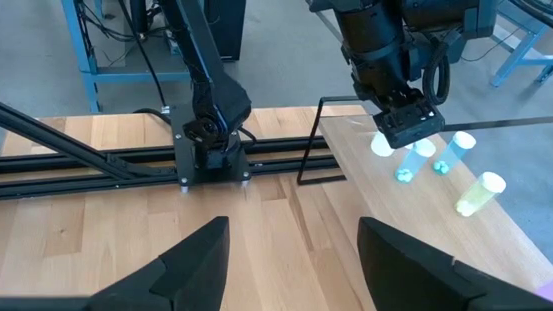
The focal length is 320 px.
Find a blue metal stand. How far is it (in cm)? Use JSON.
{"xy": [97, 75], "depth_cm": 169.9}
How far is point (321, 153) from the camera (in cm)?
65.0
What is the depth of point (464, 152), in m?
0.426
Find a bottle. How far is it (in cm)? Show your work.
Position in the image: (464, 141)
Edges: (435, 171), (469, 134)
Span in the image = sqrt((469 - 435)^2 + (171 - 134)^2) = 50 px
Actual span: about 6.5 cm
Distance from the camera = focal length * actual span / span in the image = 320 * 6.5 / 50 = 41.6 cm
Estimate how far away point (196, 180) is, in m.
0.541
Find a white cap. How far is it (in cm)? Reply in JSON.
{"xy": [493, 181], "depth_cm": 37.4}
